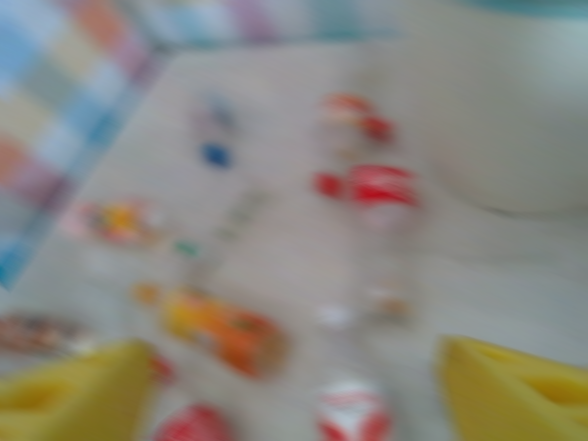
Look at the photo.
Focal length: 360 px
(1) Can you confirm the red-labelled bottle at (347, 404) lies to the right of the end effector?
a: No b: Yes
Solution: b
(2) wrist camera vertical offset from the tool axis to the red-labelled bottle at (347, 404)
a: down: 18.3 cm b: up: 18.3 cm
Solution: a
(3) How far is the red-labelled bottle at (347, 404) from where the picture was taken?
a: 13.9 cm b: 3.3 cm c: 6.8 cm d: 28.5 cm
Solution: d
